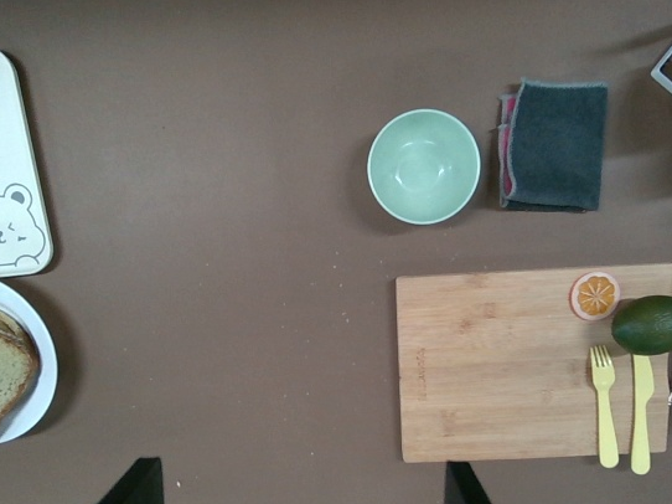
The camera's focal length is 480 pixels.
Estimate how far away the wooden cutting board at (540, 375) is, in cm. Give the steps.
Real size ≈ 23.7 cm
Edge pixels: (535, 271), (544, 457)
Size in the image = √((544 - 535)² + (457 - 271)²) = 186 px
Depth = focal length × real size / size in the image = 480 × 23.7 / 186 = 61.2 cm
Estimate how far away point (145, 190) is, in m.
0.585
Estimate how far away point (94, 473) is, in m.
0.652
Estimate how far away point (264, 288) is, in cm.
59.8
